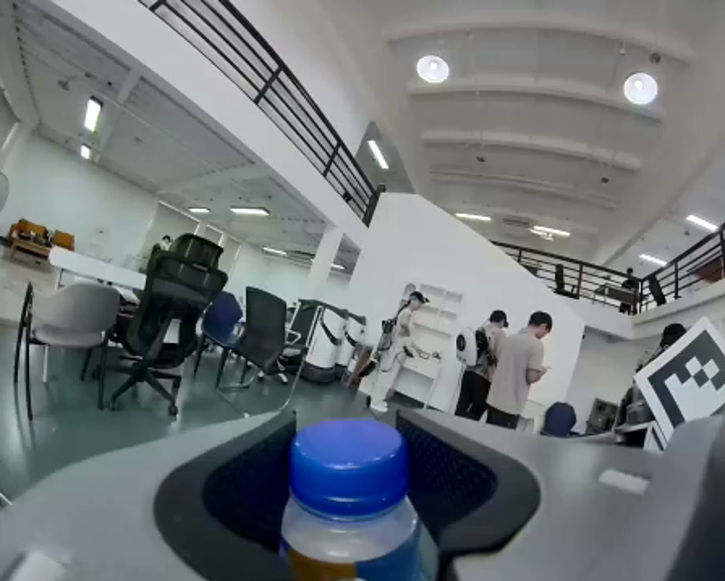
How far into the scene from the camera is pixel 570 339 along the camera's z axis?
313.1 cm

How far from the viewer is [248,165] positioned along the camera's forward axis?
3189 mm

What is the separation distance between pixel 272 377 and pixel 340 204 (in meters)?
2.910

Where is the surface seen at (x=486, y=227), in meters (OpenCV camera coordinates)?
(4.419, -2.238, 8.134)

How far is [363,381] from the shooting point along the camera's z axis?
11.934 feet

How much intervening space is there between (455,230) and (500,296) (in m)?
1.403

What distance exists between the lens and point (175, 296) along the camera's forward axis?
1.231 meters

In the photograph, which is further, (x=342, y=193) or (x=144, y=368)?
(x=342, y=193)

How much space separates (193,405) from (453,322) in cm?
355.4

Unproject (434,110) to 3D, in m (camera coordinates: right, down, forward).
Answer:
(1.843, -4.453, 5.191)

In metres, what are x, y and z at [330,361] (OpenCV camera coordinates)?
(-0.441, 1.011, 3.356)

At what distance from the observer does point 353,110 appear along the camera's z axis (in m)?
3.982

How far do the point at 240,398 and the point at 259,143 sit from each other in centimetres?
271.0

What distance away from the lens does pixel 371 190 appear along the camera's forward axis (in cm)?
507.1

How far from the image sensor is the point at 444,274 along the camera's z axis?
4039 mm

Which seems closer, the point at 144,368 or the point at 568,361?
the point at 144,368

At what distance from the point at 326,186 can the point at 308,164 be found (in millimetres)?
513

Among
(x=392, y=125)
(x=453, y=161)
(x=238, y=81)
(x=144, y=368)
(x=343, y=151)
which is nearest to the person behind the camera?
(x=144, y=368)

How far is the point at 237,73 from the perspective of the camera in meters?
2.013

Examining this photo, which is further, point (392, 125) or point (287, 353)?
point (392, 125)

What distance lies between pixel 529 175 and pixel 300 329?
7353mm

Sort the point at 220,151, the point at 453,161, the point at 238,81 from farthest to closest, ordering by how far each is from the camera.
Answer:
the point at 453,161 → the point at 220,151 → the point at 238,81

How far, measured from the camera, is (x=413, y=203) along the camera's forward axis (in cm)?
468.6
